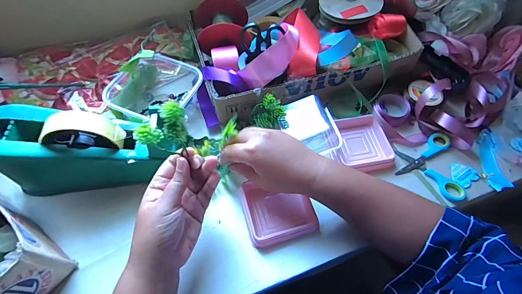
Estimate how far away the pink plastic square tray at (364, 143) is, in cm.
46.3
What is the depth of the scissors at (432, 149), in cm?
45.3
